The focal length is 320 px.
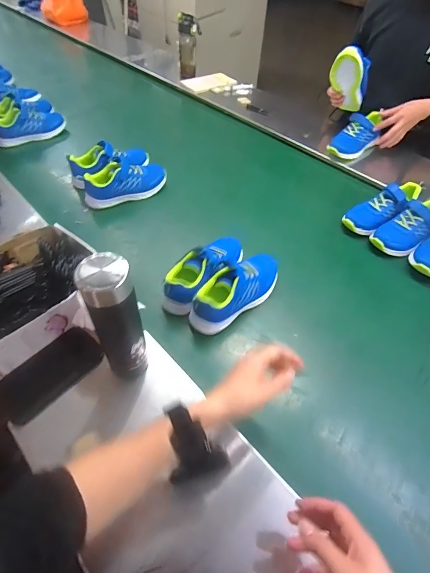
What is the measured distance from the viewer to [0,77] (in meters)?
1.166

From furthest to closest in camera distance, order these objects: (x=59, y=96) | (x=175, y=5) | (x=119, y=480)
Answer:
(x=175, y=5) → (x=59, y=96) → (x=119, y=480)

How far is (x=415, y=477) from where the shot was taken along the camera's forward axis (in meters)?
0.466

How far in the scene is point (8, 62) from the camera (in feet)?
4.468

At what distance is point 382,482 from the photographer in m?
0.467

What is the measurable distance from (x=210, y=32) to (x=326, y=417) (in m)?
2.286

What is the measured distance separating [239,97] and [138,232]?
2.479 feet

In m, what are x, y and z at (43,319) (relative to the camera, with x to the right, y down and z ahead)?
(-0.263, 0.051, 0.496)

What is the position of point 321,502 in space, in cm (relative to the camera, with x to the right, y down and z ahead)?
(11.7, 23.8, 35.6)

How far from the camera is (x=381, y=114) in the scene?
37.88 inches

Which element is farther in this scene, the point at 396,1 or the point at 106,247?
the point at 396,1

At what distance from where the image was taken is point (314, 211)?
84.0 cm

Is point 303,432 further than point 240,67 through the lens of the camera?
No

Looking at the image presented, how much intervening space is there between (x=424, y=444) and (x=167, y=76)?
238.3 cm

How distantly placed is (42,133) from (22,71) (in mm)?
624

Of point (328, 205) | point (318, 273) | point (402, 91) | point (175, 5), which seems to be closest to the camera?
point (318, 273)

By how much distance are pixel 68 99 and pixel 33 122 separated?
0.435 meters

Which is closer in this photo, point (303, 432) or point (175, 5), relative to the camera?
point (303, 432)

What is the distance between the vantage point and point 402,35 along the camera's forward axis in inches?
36.65

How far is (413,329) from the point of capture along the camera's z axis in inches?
24.75

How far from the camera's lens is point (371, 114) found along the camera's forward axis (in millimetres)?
977

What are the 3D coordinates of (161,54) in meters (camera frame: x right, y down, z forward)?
(-0.340, -1.478, 2.064)

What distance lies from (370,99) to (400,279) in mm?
634
